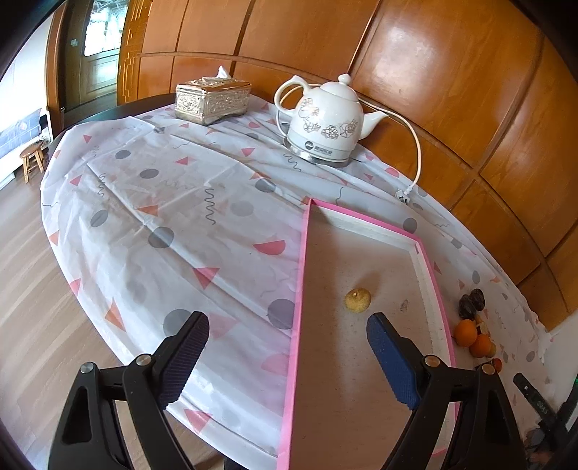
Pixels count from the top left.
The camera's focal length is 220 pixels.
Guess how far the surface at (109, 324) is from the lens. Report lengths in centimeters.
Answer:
The estimated depth of the surface at (109, 324) from the camera is 15.7 centimeters.
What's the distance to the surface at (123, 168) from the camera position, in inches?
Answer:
The depth of the surface at (123, 168) is 10.5 inches.
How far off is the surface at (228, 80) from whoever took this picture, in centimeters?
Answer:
Measured from the camera, the surface at (228, 80) is 41.3 centimeters away.
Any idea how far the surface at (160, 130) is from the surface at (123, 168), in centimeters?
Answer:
Straight-line distance, the surface at (160, 130) to the surface at (123, 168): 16.0 centimeters.
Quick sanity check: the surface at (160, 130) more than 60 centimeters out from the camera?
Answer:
No.
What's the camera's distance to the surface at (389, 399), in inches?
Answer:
The estimated depth of the surface at (389, 399) from the camera is 6.5 inches.
